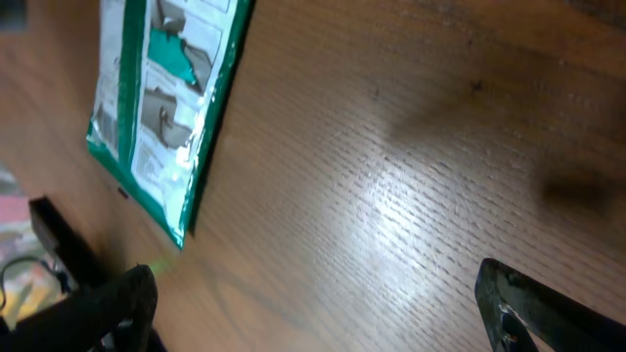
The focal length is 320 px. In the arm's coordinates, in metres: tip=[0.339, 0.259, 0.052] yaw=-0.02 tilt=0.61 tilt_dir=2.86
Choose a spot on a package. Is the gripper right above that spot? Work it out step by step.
Package: at (170, 39)
Going straight down, the gripper lands at: (387, 220)
Error right in the picture ≈ -0.128 m
Error up in the picture ≈ 0.083 m
Picture right, in the arm's axes = (cos(yaw), sin(yaw)) = (cos(-0.02), sin(-0.02)) = (1.000, -0.020)
Picture up, in the arm's axes = (-sin(yaw), cos(yaw)) = (0.020, 1.000)
Move = error right × picture right + error up × picture up = -0.128 × (1.000, -0.020) + 0.083 × (0.020, 1.000) = (-0.126, 0.086) m
Target = tip + move = (0.339, 0.259) + (-0.126, 0.086) = (0.213, 0.345) m
Length of the move = √((-0.126)² + 0.086²) = 0.153 m
Lined up (within 0.02 m)? 0.153 ≥ 0.02, so no
